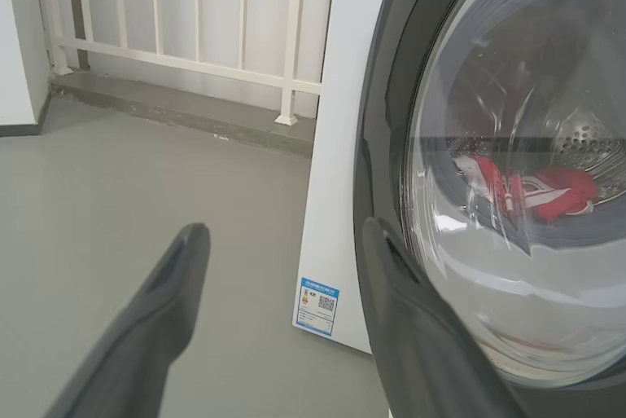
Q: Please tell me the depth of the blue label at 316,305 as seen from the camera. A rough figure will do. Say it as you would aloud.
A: Fifty-nine centimetres
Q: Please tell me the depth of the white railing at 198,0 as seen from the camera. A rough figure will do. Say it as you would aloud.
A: One hundred thirteen centimetres
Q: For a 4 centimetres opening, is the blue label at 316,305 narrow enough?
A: No
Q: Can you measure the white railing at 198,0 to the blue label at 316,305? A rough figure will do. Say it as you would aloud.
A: Ninety-one centimetres
